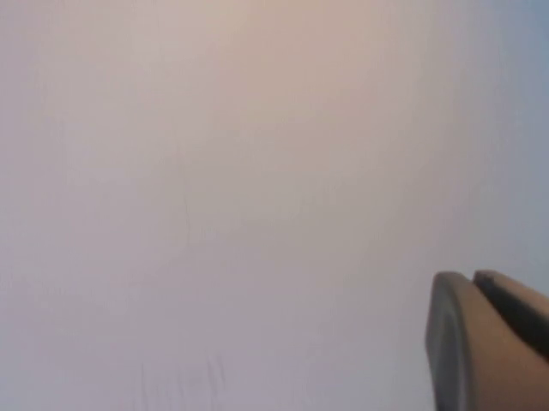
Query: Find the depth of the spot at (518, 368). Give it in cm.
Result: 5.3 centimeters
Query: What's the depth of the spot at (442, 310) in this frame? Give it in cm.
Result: 10.6 centimeters
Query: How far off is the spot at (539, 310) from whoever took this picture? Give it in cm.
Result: 8.9 centimeters
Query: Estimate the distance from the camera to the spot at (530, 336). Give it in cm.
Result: 7.6 centimeters
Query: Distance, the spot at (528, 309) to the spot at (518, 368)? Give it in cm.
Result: 4.1 centimeters
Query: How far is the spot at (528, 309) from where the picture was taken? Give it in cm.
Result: 9.0 centimeters
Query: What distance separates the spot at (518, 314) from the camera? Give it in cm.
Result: 8.8 centimeters
